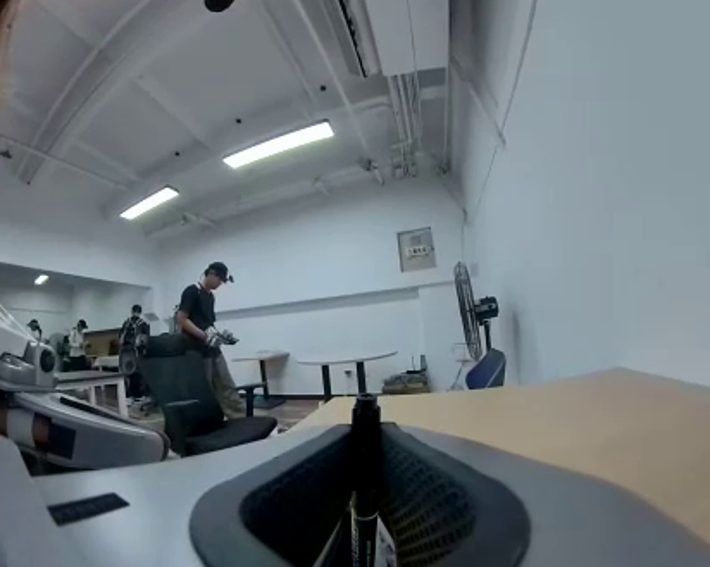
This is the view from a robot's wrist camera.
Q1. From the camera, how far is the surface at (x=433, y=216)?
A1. 324 cm

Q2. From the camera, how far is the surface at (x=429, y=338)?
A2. 303 cm

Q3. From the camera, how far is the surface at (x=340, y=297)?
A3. 350 cm

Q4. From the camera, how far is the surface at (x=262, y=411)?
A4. 309 cm

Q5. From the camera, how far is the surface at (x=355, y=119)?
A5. 230 cm

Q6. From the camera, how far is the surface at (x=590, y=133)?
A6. 61 cm

